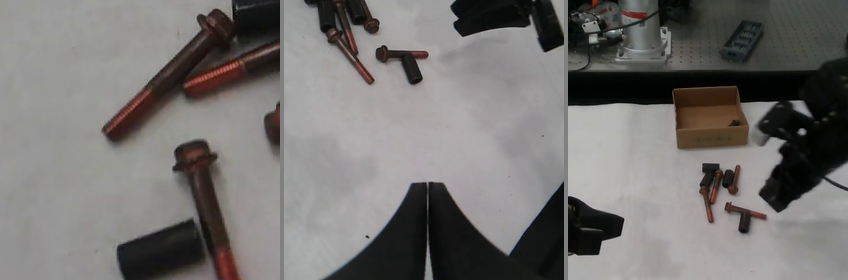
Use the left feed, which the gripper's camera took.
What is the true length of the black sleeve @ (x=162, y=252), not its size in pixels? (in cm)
3.5 cm
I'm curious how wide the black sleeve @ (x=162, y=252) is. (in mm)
18 mm
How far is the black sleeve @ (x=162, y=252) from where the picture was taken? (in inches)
7.5 in
